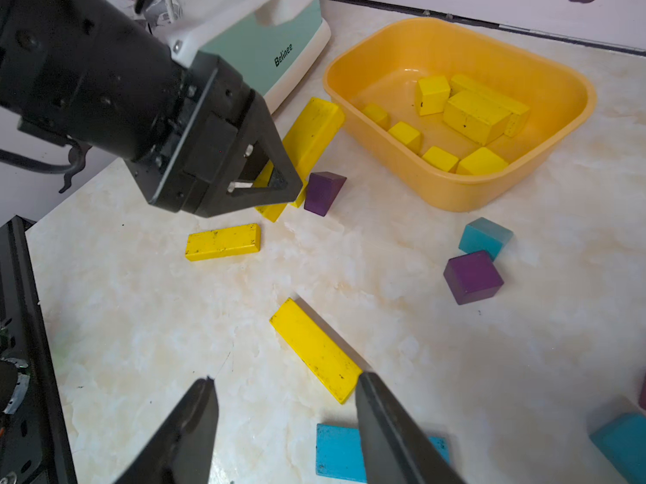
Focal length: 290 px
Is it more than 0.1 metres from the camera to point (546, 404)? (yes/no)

Yes

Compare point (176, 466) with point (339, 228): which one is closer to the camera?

Point (176, 466)

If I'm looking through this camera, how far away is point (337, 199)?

0.348 metres

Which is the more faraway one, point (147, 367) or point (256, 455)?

Point (147, 367)

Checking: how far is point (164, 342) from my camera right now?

0.297 metres

